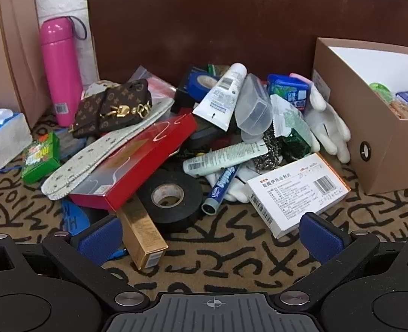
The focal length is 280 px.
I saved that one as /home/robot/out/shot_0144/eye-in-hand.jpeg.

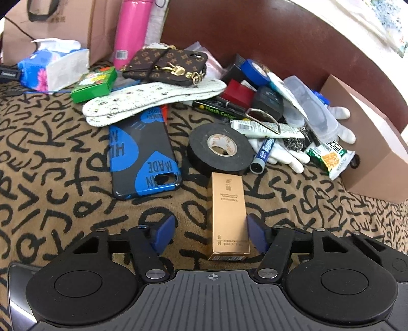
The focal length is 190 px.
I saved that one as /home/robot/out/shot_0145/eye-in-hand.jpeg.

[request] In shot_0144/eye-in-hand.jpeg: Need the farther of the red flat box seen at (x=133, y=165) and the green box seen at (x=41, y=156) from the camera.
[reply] The green box
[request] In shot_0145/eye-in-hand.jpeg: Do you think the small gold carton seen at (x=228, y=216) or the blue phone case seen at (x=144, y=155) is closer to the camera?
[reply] The small gold carton
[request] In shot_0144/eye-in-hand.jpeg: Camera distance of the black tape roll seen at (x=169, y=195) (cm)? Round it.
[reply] Roughly 33 cm
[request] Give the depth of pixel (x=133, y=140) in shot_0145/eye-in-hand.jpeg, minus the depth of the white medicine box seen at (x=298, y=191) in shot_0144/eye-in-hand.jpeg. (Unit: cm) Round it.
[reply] -10 cm
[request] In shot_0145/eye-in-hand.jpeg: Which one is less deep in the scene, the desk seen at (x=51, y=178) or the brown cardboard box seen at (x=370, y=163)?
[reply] The desk
